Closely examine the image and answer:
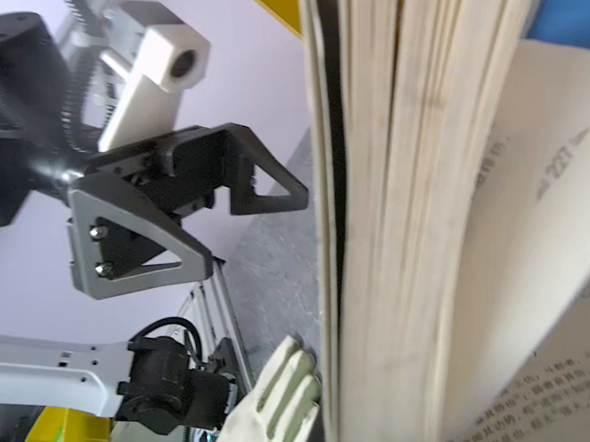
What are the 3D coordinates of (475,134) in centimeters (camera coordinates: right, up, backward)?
(2.7, 1.2, -5.8)

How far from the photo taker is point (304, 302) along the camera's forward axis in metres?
0.587

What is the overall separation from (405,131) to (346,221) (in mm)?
15

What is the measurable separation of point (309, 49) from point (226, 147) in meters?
0.277

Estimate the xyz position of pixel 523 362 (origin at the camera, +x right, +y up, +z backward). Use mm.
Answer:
(41, -23, -71)

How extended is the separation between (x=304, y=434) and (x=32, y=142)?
360 mm

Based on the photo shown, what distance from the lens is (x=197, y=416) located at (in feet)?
1.907

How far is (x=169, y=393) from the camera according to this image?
54.8 centimetres

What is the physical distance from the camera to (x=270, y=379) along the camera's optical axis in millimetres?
555

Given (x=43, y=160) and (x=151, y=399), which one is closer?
(x=43, y=160)

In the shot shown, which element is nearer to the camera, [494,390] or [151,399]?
[494,390]

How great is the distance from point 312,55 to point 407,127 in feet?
0.058

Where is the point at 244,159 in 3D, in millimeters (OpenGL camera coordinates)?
(-35, 46, -328)

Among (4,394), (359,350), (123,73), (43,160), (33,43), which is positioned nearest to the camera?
(359,350)

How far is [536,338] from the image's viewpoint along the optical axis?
0.071 m

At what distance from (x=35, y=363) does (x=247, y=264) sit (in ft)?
1.060

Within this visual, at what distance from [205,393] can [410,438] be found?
56.3 cm

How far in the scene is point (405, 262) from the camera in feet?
0.202

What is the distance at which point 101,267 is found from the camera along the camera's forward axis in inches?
10.02

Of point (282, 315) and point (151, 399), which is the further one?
point (282, 315)

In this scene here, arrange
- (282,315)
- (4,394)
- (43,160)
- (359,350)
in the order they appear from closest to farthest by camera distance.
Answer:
(359,350) < (43,160) < (4,394) < (282,315)

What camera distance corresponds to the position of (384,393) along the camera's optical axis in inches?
2.53

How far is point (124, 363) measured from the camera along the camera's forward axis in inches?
21.86
